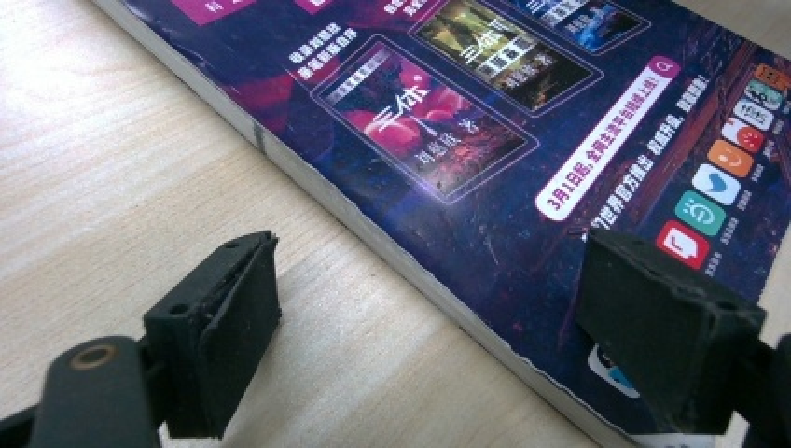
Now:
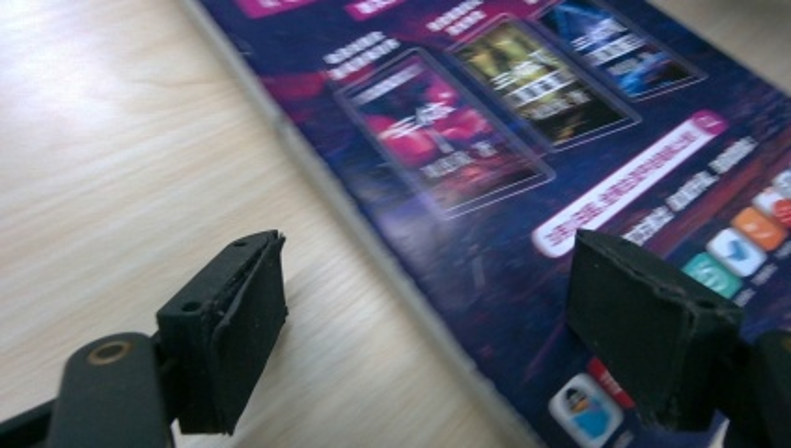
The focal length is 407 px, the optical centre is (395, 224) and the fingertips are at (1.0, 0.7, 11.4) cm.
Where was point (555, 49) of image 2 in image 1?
[510, 15]
